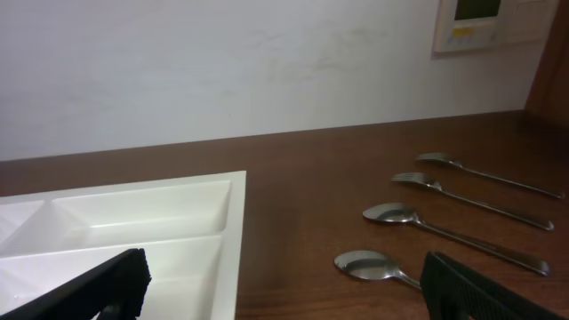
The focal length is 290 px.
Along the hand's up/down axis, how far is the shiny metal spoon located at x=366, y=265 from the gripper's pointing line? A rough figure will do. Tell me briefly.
15cm down in the wrist view.
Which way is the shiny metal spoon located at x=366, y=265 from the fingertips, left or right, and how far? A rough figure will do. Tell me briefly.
9cm right, approximately.
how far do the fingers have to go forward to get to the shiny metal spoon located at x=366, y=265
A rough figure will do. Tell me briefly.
Roughly 15cm ahead of the tips.
